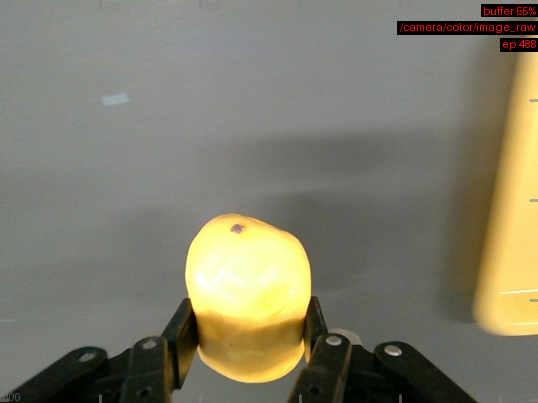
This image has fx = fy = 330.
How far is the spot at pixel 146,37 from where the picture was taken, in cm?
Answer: ~20.9 cm
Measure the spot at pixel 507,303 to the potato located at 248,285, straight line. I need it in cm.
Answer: ~28.8 cm
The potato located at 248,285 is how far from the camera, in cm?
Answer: ~12.7 cm
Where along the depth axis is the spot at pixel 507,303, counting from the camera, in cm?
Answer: ~29.6 cm
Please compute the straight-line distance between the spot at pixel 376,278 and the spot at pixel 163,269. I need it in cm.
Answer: ~18.5 cm
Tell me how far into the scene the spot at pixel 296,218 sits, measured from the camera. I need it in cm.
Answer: ~26.3 cm
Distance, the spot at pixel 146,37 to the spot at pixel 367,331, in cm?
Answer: ~30.5 cm
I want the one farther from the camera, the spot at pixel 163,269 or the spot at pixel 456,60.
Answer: the spot at pixel 163,269
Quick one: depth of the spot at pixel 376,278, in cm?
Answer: ~29.0 cm
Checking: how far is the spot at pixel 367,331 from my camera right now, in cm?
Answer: ~31.1 cm
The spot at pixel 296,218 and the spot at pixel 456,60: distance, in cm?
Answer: ~16.0 cm
